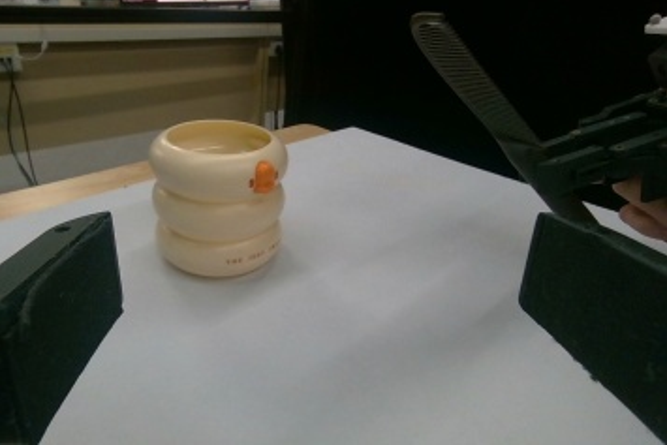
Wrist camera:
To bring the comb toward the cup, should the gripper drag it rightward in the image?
No.

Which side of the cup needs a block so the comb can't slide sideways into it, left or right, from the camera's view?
Right.

